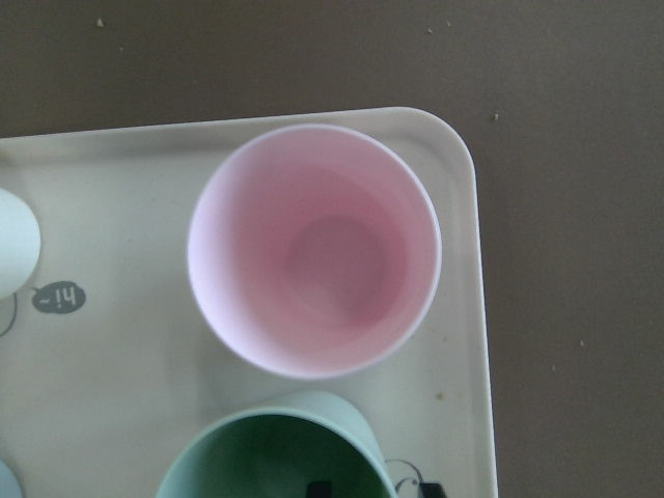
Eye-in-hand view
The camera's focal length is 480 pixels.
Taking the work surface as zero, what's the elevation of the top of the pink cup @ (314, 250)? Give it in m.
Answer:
0.084
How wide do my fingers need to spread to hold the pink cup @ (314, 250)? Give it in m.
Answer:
0.076
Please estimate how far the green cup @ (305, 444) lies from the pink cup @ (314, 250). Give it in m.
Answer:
0.089
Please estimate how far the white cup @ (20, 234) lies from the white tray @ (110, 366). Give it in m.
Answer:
0.075
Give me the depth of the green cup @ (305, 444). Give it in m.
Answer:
0.218
